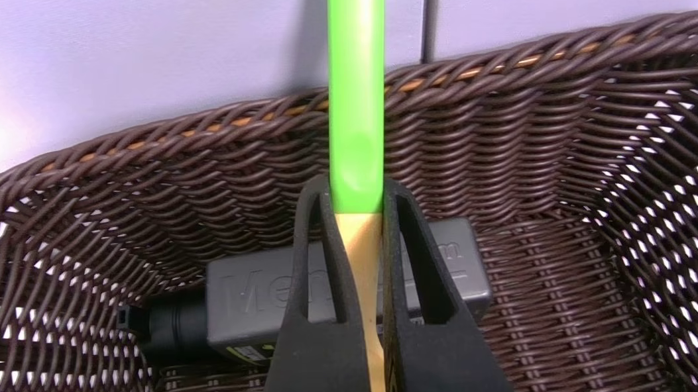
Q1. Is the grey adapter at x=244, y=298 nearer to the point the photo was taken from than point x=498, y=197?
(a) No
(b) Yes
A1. b

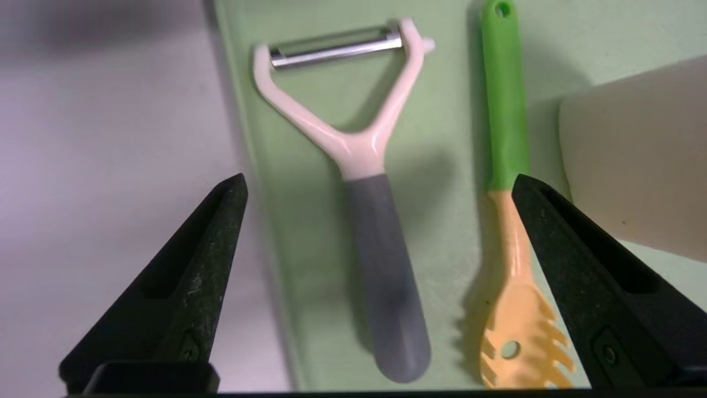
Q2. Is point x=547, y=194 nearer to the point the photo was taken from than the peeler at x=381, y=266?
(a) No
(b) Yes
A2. b

